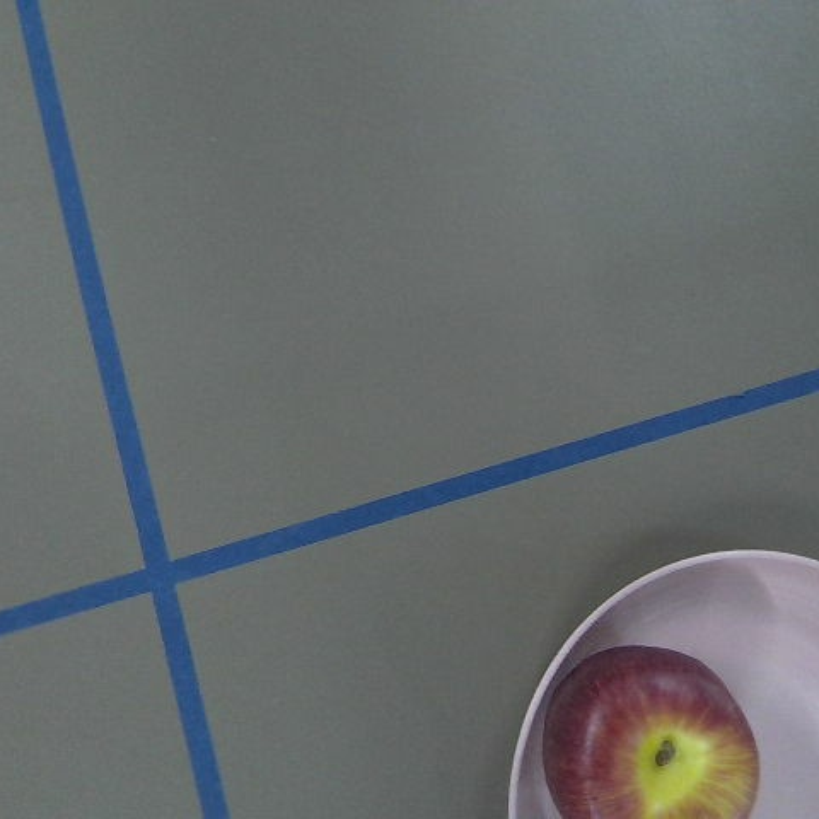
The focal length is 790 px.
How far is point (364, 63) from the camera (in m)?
0.374
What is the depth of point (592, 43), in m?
0.385
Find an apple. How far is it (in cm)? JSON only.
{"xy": [645, 734], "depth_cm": 28.7}
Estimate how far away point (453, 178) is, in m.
0.370
